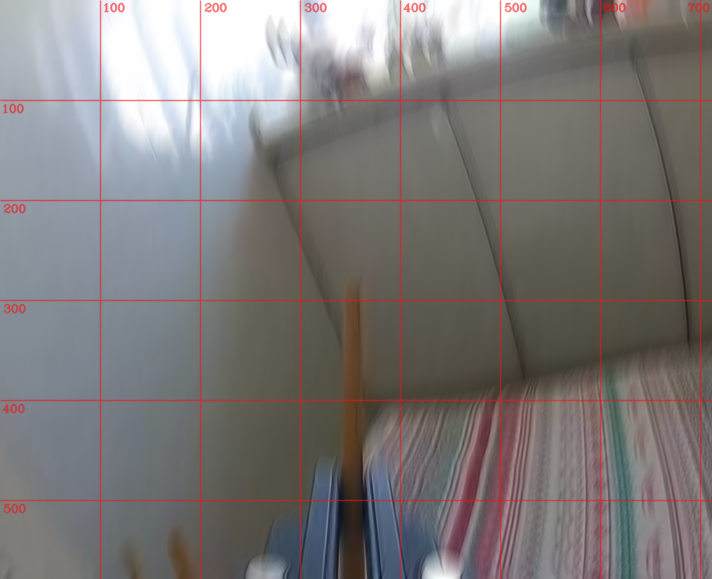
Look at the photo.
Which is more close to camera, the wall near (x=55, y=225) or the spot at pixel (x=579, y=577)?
the spot at pixel (x=579, y=577)
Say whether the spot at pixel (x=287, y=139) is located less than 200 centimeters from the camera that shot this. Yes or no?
yes
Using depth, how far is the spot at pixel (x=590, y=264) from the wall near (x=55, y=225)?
around 94.6 centimeters
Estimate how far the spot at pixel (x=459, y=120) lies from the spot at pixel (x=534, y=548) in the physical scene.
around 79.6 centimeters
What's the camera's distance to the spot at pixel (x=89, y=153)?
around 58.0 centimeters
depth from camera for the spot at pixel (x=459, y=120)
around 90.4 centimeters
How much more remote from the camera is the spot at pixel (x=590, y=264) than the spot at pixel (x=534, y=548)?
around 58.0 centimeters
